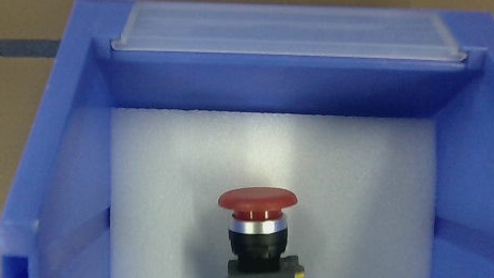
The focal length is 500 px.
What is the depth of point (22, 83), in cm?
28.8
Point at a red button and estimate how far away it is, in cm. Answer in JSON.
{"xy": [256, 203], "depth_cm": 23.5}
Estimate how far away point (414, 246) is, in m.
0.269
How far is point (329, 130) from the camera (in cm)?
26.4
